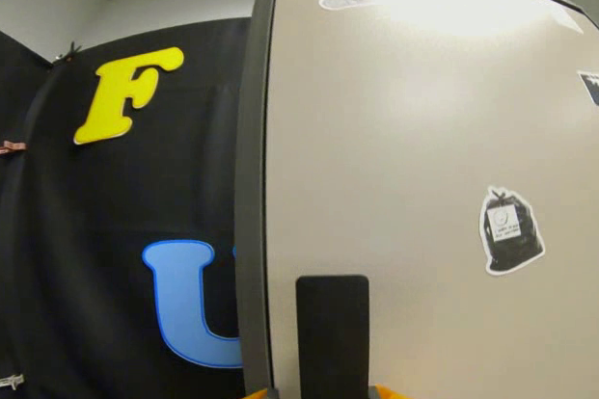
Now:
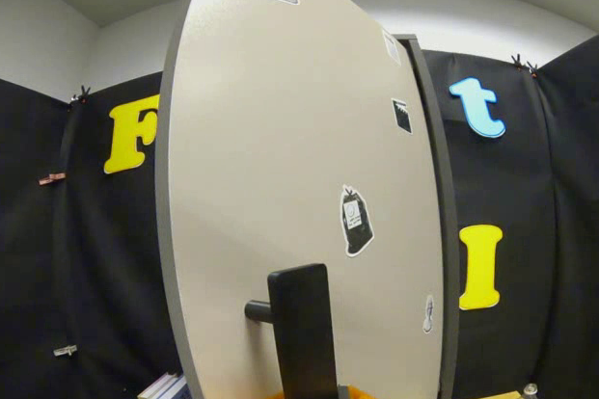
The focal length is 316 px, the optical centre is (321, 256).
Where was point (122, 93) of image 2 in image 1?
[118, 49]
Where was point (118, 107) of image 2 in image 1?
[109, 63]
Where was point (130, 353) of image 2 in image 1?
[89, 387]
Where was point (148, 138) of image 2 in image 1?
[141, 100]
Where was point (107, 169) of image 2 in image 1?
[78, 138]
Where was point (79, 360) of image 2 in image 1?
[27, 394]
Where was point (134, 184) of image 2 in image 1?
[118, 161]
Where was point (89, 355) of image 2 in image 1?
[39, 387]
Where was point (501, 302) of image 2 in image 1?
hidden
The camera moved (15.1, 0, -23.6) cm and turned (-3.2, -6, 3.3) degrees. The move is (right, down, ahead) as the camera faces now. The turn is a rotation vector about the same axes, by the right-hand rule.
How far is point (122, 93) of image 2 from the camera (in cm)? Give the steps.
In image 1: (118, 49)
Lens distortion: too large to triangulate
Depth ≈ 81.5 cm
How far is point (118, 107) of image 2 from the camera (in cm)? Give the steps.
In image 1: (109, 63)
Lens distortion: too large to triangulate
Depth ≈ 81.9 cm
